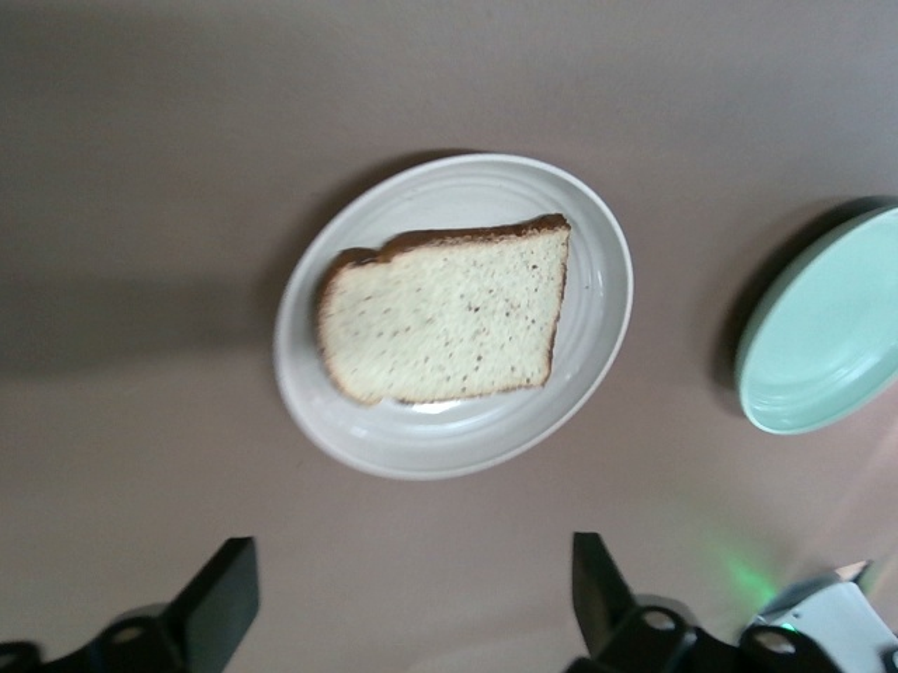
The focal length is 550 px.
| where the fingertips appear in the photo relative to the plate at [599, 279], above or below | below |
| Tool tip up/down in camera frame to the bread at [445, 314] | up |
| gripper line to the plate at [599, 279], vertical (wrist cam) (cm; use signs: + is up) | 8.5 |
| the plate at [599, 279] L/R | right |
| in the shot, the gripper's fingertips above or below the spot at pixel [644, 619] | above |
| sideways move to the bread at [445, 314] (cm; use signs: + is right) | 0.6 |
